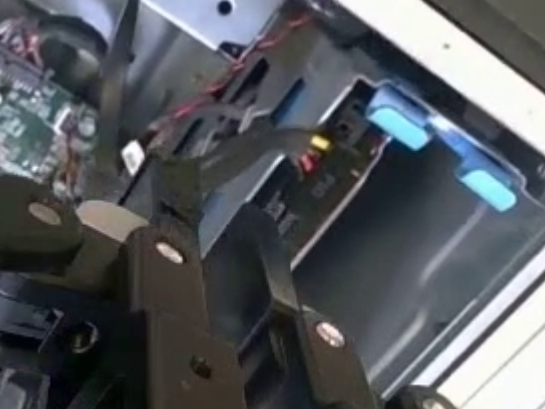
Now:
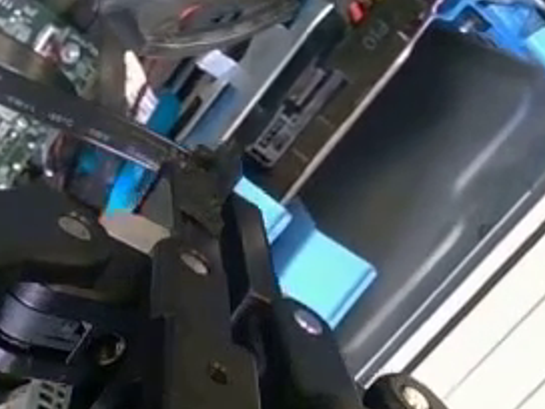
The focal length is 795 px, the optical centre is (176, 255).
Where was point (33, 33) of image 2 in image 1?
[52, 111]
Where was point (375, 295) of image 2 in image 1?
hidden
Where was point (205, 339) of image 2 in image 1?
on the gripper
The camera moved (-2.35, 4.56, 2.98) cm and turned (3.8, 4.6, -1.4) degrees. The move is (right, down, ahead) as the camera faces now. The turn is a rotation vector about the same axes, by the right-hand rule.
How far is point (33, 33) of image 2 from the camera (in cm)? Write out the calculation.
Same point in image 1: (52, 111)
Lens distortion: small
With the camera's turn undone = (52, 111) rotated by (-3.8, -4.6, 1.4) degrees = (-10, 159)
Shift in y = 159 - 33 = 126 px
Pixels from centre = 159 - 255 = -96 px
Depth = (focal length * move down - pixels from centre * move ahead) / shift = (795 * 4.56 - (-96) * 2.98) / 126 = (3625.2 - (-286.08)) / 126 = 3911.28 / 126 = 31.0 cm
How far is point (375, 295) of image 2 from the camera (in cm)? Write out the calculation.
Same point in image 1: hidden, so can't triangulate
Depth by eye ≈ 23.3 cm
